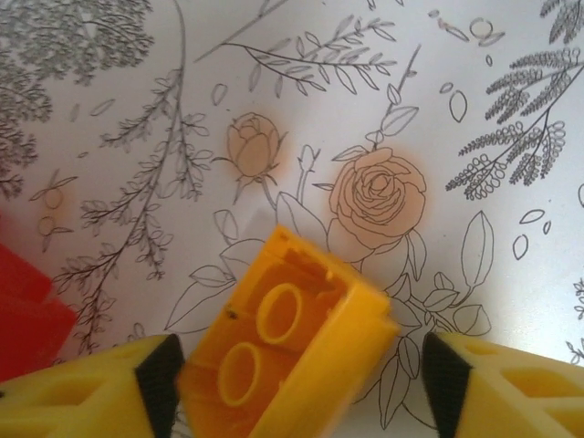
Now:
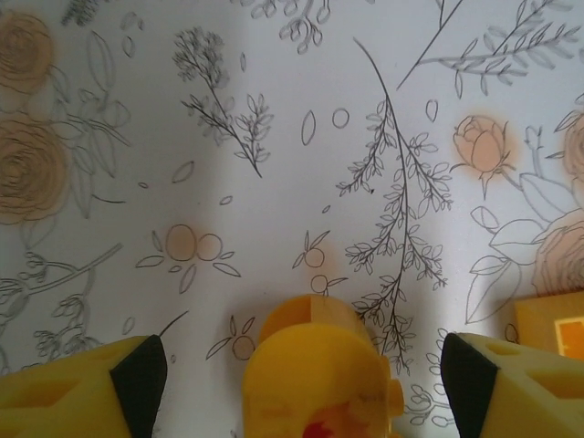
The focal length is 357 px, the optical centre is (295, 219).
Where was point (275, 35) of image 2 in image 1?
out of view
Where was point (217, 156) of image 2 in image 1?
out of view
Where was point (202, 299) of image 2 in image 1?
out of view
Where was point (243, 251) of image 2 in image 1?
out of view
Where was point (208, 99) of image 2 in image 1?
out of view
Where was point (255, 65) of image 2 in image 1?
out of view
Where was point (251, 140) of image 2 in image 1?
out of view
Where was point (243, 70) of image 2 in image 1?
out of view
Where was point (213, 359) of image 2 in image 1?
out of view
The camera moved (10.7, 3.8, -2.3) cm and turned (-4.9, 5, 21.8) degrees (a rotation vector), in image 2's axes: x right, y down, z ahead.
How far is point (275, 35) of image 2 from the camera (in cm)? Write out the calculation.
Match in image 1: out of view, so can't triangulate
Depth ≈ 11.9 cm
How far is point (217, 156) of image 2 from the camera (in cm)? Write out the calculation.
Match in image 1: out of view, so can't triangulate
Depth ≈ 12.2 cm
